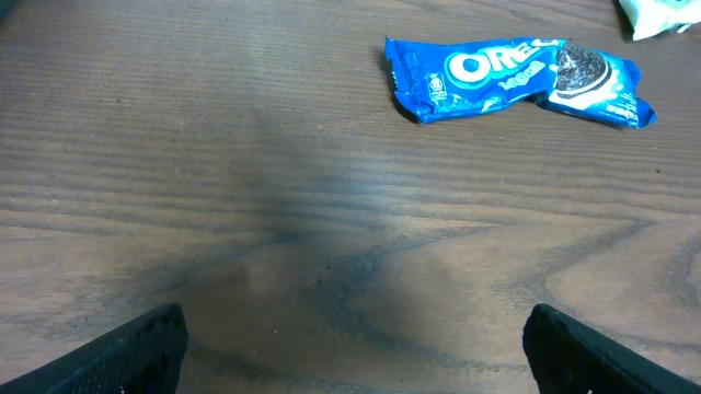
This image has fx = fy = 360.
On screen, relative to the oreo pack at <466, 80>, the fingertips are lower.
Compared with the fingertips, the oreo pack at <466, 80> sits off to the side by 7 cm right.
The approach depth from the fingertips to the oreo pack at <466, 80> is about 16 cm.
